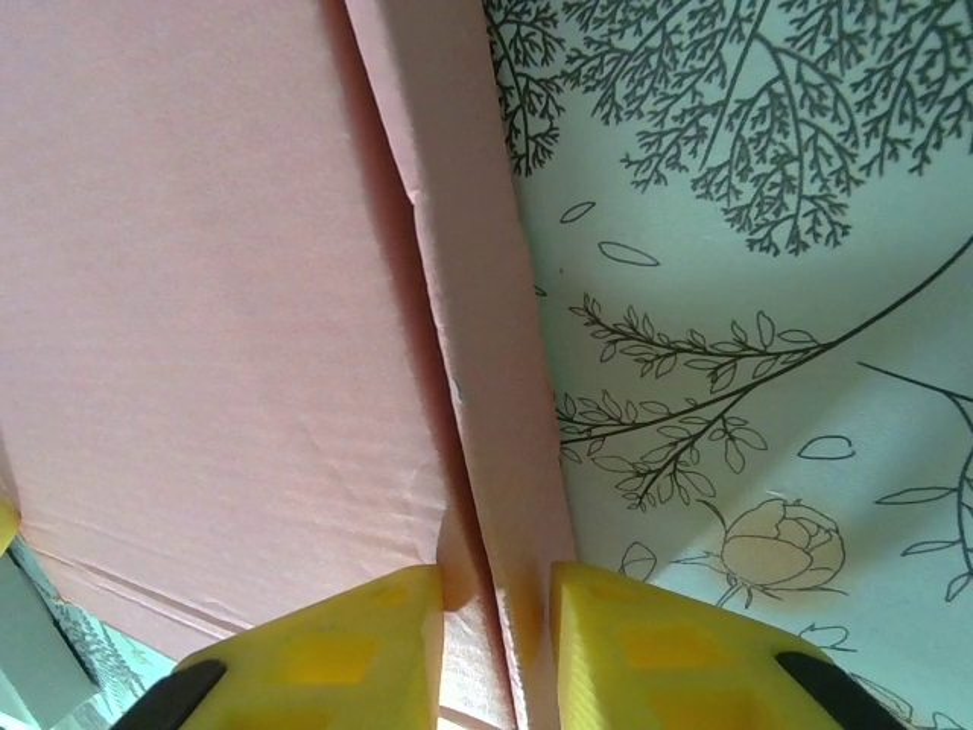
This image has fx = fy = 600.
Centering the tool tip on the card at (196, 306) calls for a sideways translation of 5.5 cm left.
The gripper's remaining advance to be level with the card at (196, 306) is 3.4 cm.
To face the card at (196, 306) head-on, the arm should shift in its camera frame up.
